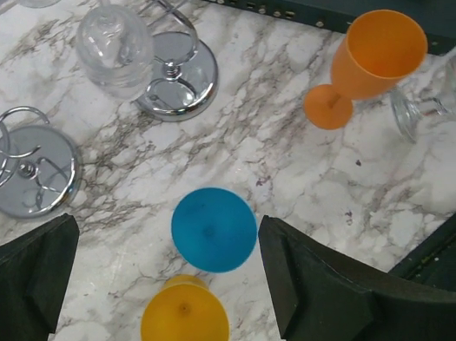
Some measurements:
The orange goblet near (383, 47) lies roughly 15.6 in from the fingertips.
